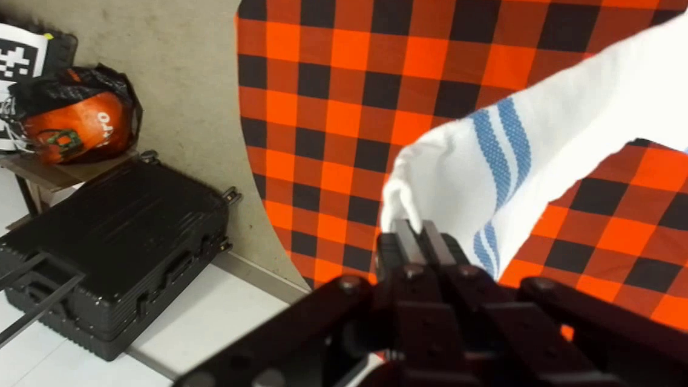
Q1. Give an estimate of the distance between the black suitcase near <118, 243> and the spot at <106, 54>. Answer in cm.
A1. About 74.6cm.

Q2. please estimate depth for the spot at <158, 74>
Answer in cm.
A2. The camera is 155.0cm from the spot at <158, 74>.

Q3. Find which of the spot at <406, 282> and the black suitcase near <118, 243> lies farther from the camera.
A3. I'd go with the black suitcase near <118, 243>.

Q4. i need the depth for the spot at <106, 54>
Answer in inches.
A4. Maybe 62.9in.

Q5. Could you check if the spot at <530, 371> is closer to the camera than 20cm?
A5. yes

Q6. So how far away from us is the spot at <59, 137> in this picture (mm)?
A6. Depth: 1479mm.

